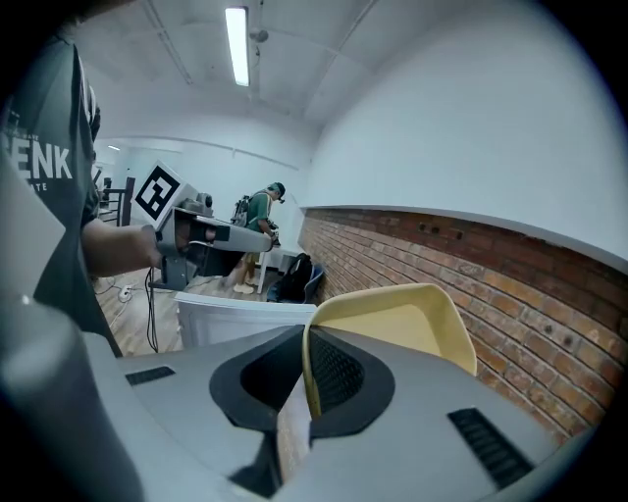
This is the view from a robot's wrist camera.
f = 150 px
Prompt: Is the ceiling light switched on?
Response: Yes, it's lit.

Prompt: What depth does the camera see the spot at x=206, y=139 at in centimetres?
Response: About 195 cm

Prompt: Need depth of the spot at x=290, y=122 from the camera. I need it in centimetres.
Response: About 225 cm

Prompt: Tell me how far into the scene the spot at x=193, y=315 sits, measured from the camera. I need it in centimetres.
Response: About 26 cm

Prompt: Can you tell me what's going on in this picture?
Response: A gripper holds the edge of a yellow container in a room with a brick and white wall, while one person stands close by on the left holding a device with a black-and-white marker and another in a cap stands farther back.

Prompt: I want the one farther from the camera, the spot at x=253, y=131 or the container located at x=392, y=319.
Response: The spot at x=253, y=131

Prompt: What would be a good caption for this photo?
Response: A gripper grasps a yellow container beside a brick wall as two people work nearby.

